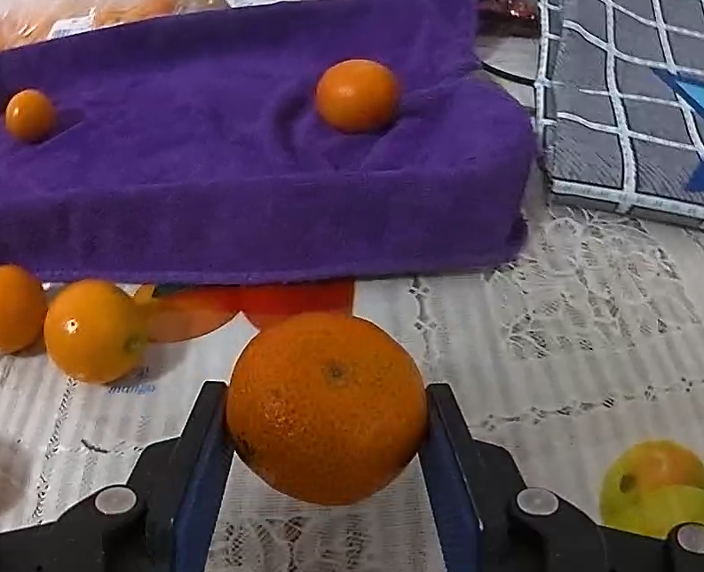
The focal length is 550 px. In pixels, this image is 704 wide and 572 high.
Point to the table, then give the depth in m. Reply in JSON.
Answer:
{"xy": [626, 366], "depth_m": 0.161}

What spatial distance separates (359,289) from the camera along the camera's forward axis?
19.0cm

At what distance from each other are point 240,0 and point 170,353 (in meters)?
0.284

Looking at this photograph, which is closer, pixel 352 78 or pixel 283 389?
pixel 283 389

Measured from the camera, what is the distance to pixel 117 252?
0.189 m

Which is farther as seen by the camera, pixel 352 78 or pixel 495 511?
pixel 352 78

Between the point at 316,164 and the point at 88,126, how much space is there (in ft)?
0.508

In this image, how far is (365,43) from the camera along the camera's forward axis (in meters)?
0.316

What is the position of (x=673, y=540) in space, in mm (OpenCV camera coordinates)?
(49, 39, 66)

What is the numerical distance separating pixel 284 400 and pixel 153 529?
0.036m

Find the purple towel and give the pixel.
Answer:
(181,179)

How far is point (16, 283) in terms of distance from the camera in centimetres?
16.9

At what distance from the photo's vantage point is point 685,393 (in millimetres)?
151

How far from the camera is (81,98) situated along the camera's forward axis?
0.319 metres

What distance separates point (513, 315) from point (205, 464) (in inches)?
4.84

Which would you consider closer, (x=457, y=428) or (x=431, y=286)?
(x=457, y=428)

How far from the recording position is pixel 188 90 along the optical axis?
12.12 inches

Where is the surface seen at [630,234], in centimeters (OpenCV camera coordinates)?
(11.3, -2.0, 20.0)

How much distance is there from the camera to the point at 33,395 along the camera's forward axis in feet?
0.543
